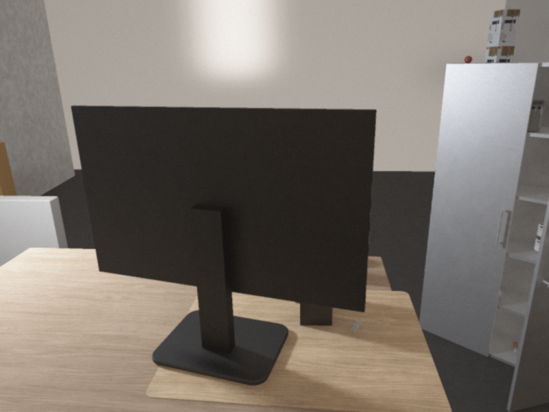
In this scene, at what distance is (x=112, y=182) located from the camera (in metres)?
0.748

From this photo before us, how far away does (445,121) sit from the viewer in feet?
5.919

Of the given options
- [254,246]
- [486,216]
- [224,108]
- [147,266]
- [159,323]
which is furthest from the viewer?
[486,216]

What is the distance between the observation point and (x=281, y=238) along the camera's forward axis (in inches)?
26.70

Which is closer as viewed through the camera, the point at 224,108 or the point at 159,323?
the point at 224,108

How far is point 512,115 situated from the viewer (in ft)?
5.314

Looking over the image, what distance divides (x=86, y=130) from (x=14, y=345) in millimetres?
439

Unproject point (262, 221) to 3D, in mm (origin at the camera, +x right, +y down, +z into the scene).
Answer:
(-19, 25, 679)

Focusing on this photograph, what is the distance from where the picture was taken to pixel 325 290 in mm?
682

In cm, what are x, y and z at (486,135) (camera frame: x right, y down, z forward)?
(85.8, -28.5, 170.4)

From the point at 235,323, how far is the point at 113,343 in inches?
9.20

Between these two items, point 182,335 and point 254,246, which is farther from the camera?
point 182,335

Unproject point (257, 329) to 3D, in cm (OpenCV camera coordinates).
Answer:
(-3.3, 24.1, 81.9)

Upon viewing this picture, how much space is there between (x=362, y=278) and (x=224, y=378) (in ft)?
0.936

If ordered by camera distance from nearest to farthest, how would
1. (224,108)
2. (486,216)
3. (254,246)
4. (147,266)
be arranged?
1. (224,108)
2. (254,246)
3. (147,266)
4. (486,216)

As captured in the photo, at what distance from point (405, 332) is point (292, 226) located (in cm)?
34.6

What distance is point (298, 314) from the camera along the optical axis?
2.904 ft

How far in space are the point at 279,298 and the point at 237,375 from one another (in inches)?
5.66

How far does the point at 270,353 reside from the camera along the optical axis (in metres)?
0.750

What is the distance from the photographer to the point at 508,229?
1733mm

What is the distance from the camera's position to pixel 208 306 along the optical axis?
0.734 metres

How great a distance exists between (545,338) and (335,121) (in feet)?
4.759
